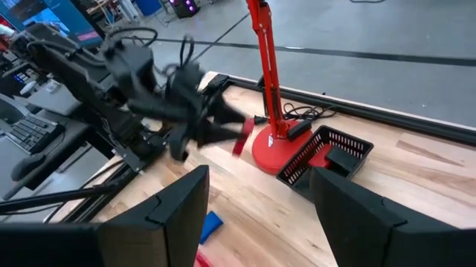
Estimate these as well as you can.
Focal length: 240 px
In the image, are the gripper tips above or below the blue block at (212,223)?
above
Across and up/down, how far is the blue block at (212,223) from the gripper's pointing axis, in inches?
left by 2.6 in / down by 11.6 in
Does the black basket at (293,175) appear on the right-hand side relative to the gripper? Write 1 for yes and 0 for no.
1
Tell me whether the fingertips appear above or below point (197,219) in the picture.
above
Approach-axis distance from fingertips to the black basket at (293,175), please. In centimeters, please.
33.4 cm
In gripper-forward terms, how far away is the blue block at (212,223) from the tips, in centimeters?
30.8 cm
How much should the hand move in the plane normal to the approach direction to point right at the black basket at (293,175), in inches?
right by 3.9 in / down by 7.6 in
